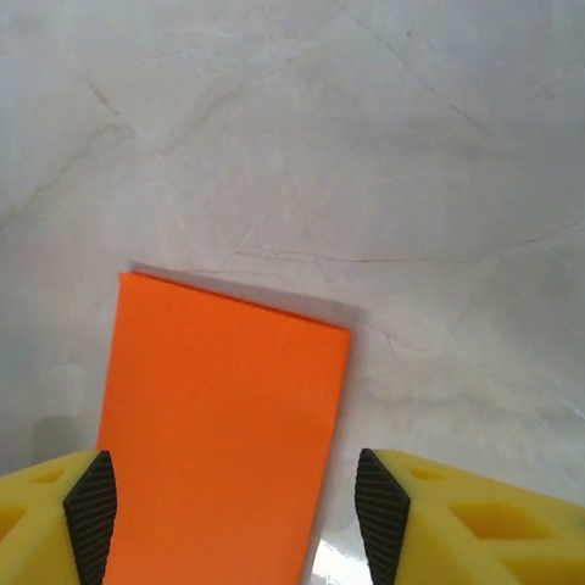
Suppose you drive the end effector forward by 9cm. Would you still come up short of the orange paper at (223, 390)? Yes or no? no
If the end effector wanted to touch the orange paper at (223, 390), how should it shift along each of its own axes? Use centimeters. left 0.3cm; down 3.0cm; forward 6.6cm
